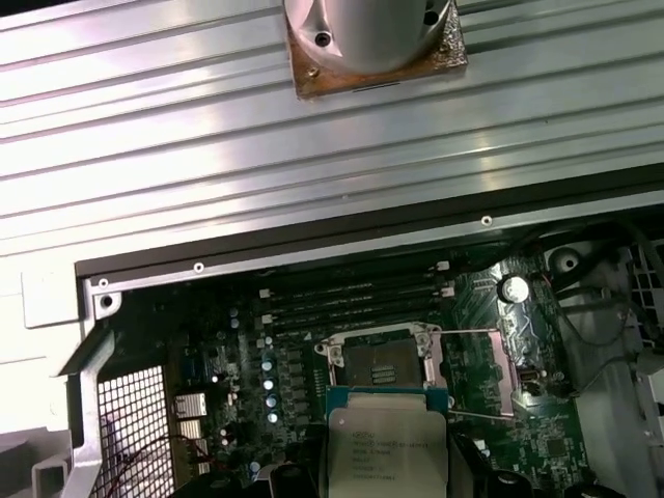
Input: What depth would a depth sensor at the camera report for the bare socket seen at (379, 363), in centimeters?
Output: around 32.8 centimetres
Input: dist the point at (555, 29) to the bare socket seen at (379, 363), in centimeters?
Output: around 34.1 centimetres
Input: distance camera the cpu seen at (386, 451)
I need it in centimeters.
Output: around 15.1 centimetres
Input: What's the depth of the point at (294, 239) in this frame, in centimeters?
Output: around 19.6 centimetres
